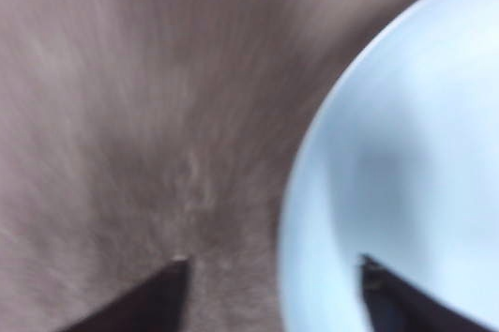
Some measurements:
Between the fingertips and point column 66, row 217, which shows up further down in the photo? the fingertips
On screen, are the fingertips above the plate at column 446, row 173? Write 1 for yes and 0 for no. 0
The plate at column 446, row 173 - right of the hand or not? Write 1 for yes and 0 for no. 1
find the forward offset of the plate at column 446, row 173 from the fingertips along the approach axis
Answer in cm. 4.6 cm
